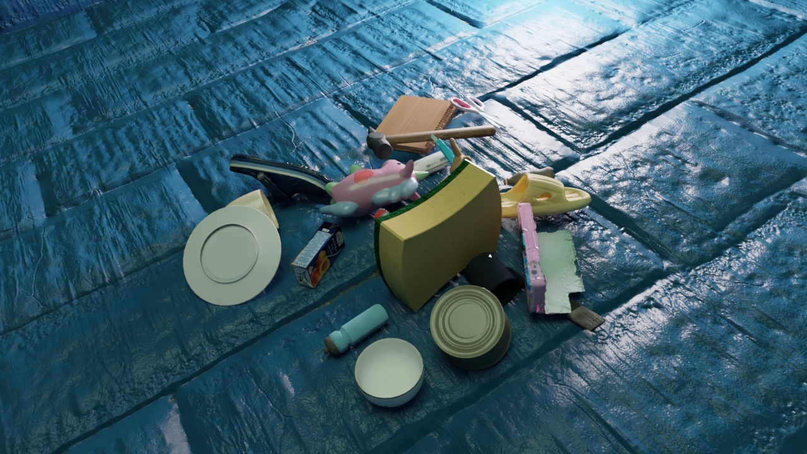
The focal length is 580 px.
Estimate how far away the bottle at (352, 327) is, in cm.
103.4
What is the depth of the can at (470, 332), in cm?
96.7
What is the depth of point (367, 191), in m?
1.194
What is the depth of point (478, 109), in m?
1.471
